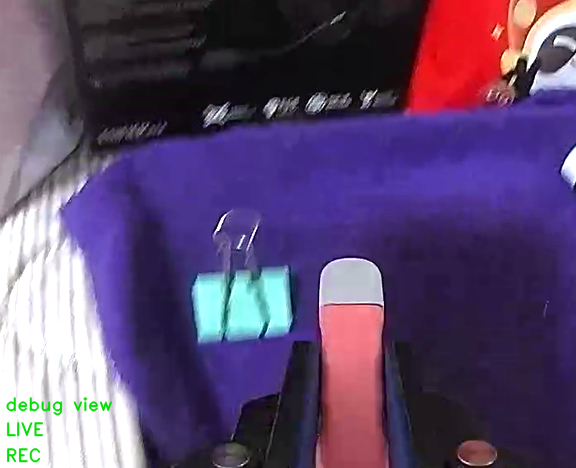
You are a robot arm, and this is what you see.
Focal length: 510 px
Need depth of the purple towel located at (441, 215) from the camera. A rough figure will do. ~27 centimeters
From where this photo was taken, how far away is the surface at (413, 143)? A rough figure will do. ~28 centimeters
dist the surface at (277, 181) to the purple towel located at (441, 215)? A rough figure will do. ~9 centimeters
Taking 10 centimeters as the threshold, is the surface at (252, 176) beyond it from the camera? Yes
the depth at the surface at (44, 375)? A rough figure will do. ~22 centimeters
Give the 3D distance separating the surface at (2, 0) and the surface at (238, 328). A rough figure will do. ~19 centimeters
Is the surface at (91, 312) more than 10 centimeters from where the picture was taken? Yes
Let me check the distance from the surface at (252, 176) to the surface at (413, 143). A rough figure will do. ~9 centimeters
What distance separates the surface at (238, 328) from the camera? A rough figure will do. ~22 centimeters
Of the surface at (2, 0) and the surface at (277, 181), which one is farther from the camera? The surface at (277, 181)
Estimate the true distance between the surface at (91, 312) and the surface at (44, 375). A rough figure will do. ~4 centimeters
